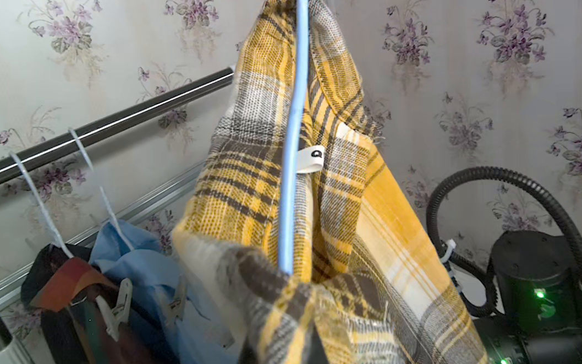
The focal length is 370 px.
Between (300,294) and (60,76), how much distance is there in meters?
0.65

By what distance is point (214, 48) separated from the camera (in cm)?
74.3

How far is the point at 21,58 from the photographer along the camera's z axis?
1.756ft

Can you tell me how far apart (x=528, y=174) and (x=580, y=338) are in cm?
50.3

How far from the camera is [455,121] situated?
806 mm

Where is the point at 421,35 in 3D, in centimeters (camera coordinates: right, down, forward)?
(27.8, -29.5, 75.9)

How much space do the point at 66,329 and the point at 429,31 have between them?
799mm

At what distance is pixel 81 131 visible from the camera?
398 mm

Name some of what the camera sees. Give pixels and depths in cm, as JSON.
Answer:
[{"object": "light blue shirt", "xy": [152, 272], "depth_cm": 38.7}, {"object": "dark plaid shirt", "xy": [105, 341], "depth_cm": 37.4}]

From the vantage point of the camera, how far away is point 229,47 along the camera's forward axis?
0.76m

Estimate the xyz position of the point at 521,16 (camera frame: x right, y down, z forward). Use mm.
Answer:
(402, -272, 620)

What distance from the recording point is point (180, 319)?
1.206 feet

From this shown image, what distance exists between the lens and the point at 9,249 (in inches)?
22.48

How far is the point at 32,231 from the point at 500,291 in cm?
63.6

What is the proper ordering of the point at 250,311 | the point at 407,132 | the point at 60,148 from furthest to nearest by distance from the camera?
the point at 407,132 → the point at 60,148 → the point at 250,311

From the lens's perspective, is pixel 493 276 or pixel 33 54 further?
pixel 33 54

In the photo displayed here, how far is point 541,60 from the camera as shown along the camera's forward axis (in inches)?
24.96

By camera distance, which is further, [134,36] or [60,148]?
[134,36]
